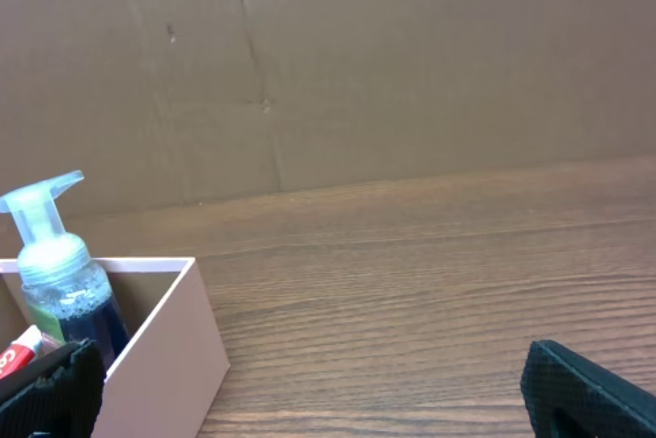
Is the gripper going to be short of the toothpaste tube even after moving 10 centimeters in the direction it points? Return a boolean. True
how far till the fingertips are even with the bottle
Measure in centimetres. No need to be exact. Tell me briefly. Looks like 16 centimeters.
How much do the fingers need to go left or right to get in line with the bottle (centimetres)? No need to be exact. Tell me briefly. Probably 15 centimeters left.
